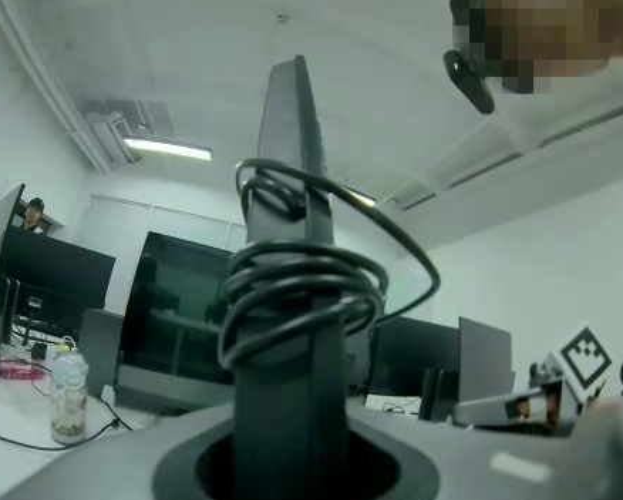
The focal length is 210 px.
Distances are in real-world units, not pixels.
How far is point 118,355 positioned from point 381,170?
3.63 metres

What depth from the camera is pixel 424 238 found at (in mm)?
3385

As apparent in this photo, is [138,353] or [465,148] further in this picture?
[465,148]

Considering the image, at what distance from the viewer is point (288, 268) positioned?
8.3 cm

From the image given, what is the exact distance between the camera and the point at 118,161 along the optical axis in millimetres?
2789

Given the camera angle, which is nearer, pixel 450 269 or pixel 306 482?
pixel 306 482

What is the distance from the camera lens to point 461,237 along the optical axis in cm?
273.0

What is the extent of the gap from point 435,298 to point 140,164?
4986 millimetres

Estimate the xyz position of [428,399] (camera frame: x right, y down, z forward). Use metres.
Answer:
(0.492, 0.570, 0.679)

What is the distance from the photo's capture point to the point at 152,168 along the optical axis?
2.94 meters

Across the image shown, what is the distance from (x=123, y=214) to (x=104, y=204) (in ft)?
1.42

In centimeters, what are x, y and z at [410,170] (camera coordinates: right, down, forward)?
(148.3, -122.7, 313.9)

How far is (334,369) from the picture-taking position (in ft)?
0.23

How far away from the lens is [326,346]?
2.95 inches

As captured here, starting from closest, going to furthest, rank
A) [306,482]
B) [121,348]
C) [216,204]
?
[306,482] → [121,348] → [216,204]

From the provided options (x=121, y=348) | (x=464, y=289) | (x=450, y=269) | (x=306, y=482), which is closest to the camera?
(x=306, y=482)

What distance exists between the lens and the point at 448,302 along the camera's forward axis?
2503mm

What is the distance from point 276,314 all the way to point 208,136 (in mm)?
3829

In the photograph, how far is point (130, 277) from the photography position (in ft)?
7.70

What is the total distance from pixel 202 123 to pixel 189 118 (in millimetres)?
202

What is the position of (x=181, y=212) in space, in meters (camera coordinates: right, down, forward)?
(-1.905, -0.616, 2.877)

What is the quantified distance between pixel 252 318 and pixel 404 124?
313.3cm

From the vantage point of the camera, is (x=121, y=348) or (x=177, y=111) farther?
(x=177, y=111)
